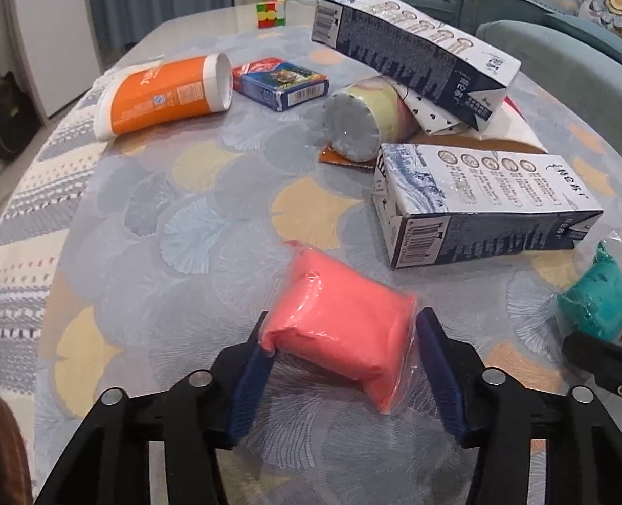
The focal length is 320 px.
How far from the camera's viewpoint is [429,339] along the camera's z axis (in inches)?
3.86

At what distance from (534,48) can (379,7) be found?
3.257 ft

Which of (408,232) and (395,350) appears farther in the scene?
(408,232)

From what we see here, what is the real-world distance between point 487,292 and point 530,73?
107.4 cm

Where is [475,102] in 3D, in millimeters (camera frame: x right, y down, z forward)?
(90, -83, 143)

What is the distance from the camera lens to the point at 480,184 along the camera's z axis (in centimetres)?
13.5

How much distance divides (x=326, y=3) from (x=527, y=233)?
182mm

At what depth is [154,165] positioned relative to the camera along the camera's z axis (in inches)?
8.28

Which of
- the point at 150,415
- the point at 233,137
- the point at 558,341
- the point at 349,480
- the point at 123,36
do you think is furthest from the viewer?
the point at 123,36

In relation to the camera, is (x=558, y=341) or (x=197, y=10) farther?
(x=197, y=10)

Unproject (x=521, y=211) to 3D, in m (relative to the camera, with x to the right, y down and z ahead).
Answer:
(0.099, -0.019, 0.124)

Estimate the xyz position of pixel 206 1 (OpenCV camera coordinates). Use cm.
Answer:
(-72.8, -155.8, 145.0)

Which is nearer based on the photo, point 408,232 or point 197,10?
point 408,232

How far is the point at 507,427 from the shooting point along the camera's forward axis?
5.3 centimetres

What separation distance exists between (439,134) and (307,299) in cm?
13.0

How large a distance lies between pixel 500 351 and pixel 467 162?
9.7 centimetres

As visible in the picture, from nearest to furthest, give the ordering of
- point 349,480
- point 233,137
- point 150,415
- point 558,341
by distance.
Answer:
1. point 150,415
2. point 349,480
3. point 558,341
4. point 233,137

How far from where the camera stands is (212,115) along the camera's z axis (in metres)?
0.251

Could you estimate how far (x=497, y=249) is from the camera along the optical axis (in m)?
0.145

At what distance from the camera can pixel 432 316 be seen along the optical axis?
106 mm

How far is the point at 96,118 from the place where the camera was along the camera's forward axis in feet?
0.684

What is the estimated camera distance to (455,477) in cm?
8.7

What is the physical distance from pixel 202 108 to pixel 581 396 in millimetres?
285
